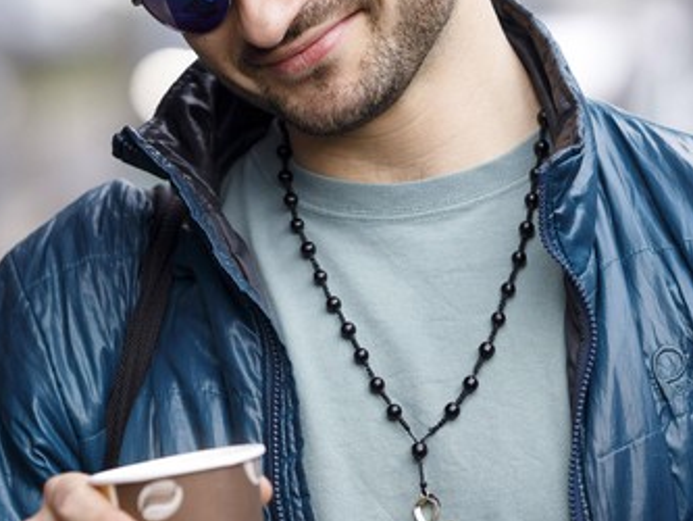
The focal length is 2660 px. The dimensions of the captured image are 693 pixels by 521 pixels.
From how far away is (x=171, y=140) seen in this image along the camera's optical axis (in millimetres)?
2421

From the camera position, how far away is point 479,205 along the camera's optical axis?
2.39m

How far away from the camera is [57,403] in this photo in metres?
2.32

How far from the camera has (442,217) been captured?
2.38 m

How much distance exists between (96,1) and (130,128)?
109 ft

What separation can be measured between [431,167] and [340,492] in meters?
0.32

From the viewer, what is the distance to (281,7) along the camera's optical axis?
7.52 feet

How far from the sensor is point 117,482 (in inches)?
77.4

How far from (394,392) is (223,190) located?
29 cm

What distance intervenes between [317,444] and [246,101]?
38 centimetres

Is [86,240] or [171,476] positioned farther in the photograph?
[86,240]

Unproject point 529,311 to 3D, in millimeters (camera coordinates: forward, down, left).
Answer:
(2321, 44, -159)

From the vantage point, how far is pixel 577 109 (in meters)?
2.35

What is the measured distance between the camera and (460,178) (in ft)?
7.86

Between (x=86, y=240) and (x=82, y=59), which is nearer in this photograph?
(x=86, y=240)

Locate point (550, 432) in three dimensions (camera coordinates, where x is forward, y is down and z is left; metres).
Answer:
(2.27, 0.15, -0.17)

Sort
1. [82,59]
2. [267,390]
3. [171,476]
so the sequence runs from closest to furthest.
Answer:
[171,476]
[267,390]
[82,59]

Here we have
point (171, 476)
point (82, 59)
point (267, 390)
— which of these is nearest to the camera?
point (171, 476)

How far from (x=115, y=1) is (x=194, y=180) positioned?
1743cm

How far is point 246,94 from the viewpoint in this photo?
236 cm

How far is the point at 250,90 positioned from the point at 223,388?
0.26m

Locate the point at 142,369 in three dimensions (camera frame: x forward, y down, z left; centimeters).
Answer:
(232, 10, 18)
